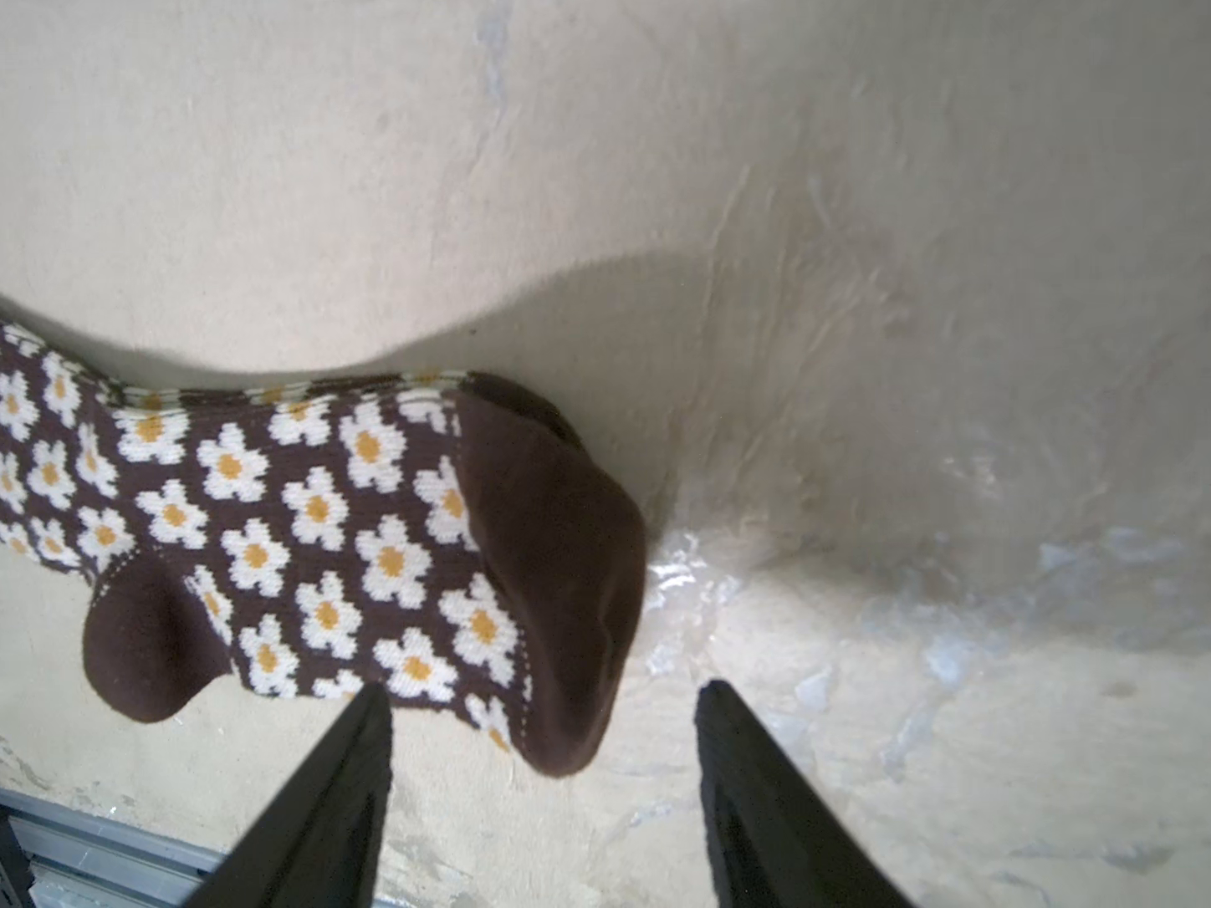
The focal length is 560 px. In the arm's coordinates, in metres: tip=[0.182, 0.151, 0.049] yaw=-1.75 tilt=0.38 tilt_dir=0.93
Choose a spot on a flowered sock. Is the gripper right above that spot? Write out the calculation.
Flowered sock: at (328, 537)
Spot straight below the gripper: (575, 657)
Error right in the image ~ -0.071 m
Error up in the image ~ 0.001 m
Image right, in the arm's axes = (cos(yaw), sin(yaw)) = (cos(-1.75), sin(-1.75)) = (-0.178, -0.984)
Image up, in the arm's axes = (-sin(yaw), cos(yaw)) = (0.984, -0.178)
Move = error right * image right + error up * image up = -0.071 * (-0.178, -0.984) + 0.001 * (0.984, -0.178) = (0.014, 0.070) m
New position = tip + move = (0.182, 0.151) + (0.014, 0.070) = (0.196, 0.221) m
Distance to move = sqrt(0.014**2 + 0.070**2) = 0.071 m
Lined up (within 0.02 m)? 0.071 >= 0.02, so no
